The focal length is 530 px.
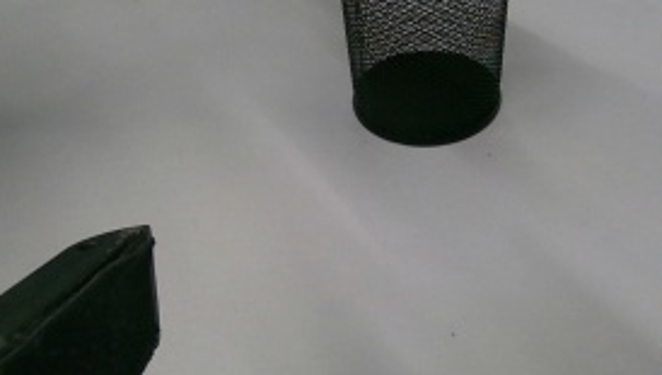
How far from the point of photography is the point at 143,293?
8.4 centimetres

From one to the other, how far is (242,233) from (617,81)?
0.219 meters

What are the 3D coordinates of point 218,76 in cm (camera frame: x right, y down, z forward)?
(-7.2, -7.2, 34.9)

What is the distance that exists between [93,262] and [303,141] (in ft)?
0.714

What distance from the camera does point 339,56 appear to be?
13.50 inches

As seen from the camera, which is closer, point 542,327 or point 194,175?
point 542,327

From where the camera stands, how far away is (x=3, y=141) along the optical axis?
33.4 cm

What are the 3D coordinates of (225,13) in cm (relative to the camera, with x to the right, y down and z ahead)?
(-8.0, -13.3, 41.1)

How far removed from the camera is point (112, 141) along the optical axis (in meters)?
0.317

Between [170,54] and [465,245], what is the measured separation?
258 mm

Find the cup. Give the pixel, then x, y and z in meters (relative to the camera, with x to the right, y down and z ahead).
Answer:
(428, 32), at (0.044, -0.068, 0.232)

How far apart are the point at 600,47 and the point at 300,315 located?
24.1 cm

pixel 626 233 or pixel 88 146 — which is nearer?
pixel 626 233

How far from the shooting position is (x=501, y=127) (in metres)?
0.274

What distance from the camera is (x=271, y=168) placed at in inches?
10.98

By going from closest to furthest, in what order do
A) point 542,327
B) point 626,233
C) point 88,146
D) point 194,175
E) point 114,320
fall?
point 114,320
point 542,327
point 626,233
point 194,175
point 88,146

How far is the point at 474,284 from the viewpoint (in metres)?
0.210

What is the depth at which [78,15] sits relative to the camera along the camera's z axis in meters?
0.444
